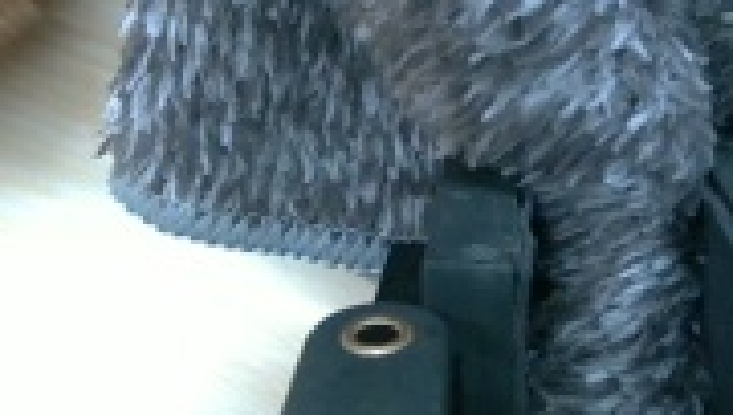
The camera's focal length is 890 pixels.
What's the spatial distance between the cloth at pixel (637, 58) and pixel (706, 323)? No need to be exact. Say it as you would aloud.
twenty-seven millimetres

What's the depth of the cloth at pixel (637, 58) in this frame? No need to be exact. Say it as you would aloud.
eighty-one millimetres

Estimate, in the real 3D scene, the distance from pixel (698, 335) to pixel (193, 351). No need to be exact. Say it as you would aloud.
ninety-four millimetres

If I'm looking through this camera, how far away is pixel (661, 144)? No need to be exact. Say it as you would aloud.
eighty-three millimetres

